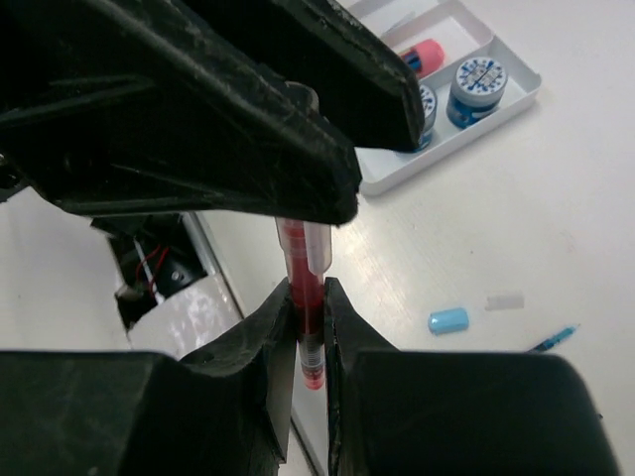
* **the point at (224, 343) distance to camera:** 8.2 cm
* **the point at (530, 426) or the point at (70, 43) nearer camera:** the point at (530, 426)
* **the point at (573, 180) farther than the point at (197, 147) by:** 40.3 cm
* **the point at (197, 147) / the point at (70, 43) distance:** 3.1 cm
* **lens-to-point at (200, 201) distance:** 9.5 cm
* **measured distance the point at (573, 180) to the point at (200, 201):** 52.2 cm
